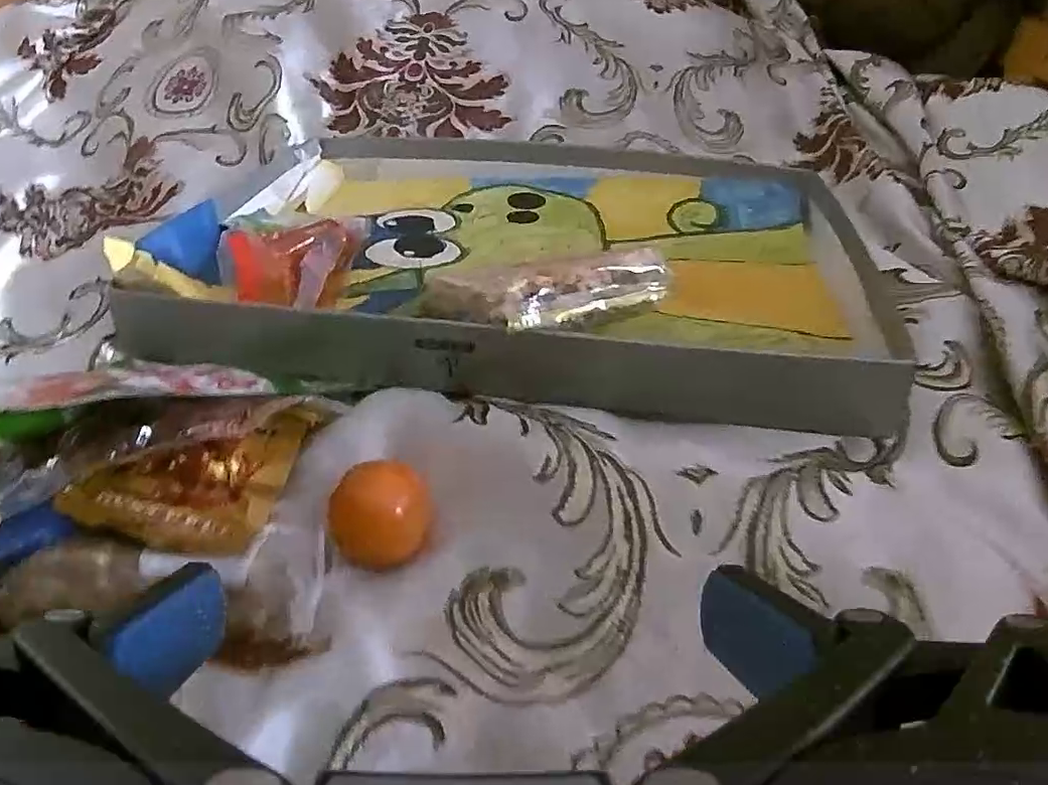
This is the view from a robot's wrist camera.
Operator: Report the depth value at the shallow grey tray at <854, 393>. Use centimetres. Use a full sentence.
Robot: The depth of the shallow grey tray at <854, 393> is 25.0cm.
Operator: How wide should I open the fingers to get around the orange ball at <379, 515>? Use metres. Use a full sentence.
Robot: To fit around the orange ball at <379, 515>, the fingers should spread 0.032m.
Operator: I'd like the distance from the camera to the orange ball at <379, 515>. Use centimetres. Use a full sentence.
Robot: The camera sees the orange ball at <379, 515> at a depth of 22.1cm.
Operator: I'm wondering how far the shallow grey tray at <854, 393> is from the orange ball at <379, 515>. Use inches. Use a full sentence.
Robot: As the crow flies, the orange ball at <379, 515> to the shallow grey tray at <854, 393> is 6.9in.
